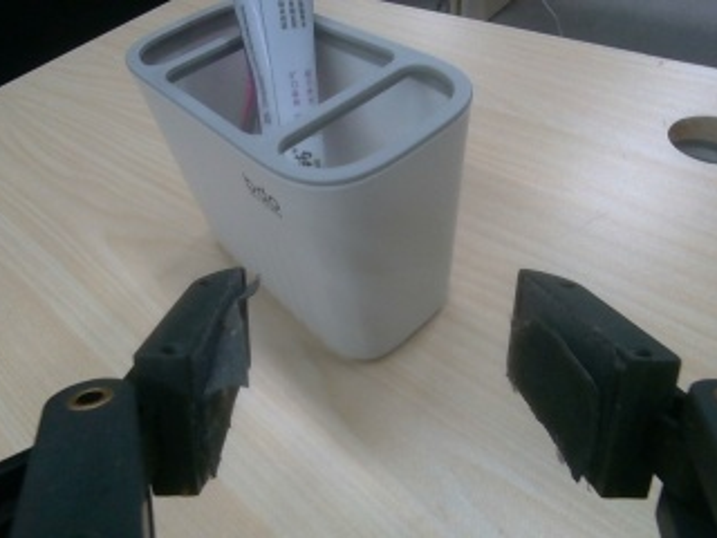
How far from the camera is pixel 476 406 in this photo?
21.1cm

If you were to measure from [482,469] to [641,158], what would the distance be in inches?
8.62

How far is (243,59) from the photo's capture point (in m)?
0.218

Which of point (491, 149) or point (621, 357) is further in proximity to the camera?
point (491, 149)

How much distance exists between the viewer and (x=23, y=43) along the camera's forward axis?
0.524 metres

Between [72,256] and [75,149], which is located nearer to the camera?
[72,256]

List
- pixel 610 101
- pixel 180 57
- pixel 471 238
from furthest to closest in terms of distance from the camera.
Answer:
1. pixel 610 101
2. pixel 471 238
3. pixel 180 57

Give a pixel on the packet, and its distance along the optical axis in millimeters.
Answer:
(281, 54), 196 millimeters

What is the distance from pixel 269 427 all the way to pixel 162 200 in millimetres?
178

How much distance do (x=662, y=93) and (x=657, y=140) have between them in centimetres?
5.5

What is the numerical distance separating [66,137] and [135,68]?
22.5cm

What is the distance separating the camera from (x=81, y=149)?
362 mm

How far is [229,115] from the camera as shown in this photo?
226 mm

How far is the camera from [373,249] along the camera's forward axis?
0.567 feet

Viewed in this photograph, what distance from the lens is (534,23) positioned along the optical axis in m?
1.754

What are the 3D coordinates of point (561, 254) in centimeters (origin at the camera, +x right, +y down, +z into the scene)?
(10.6, -0.8, 26.0)

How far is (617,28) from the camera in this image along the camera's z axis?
5.521 feet

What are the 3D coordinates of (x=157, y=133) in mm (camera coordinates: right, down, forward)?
(-154, -104, 366)

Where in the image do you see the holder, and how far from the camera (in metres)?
(330, 214), 0.155 metres
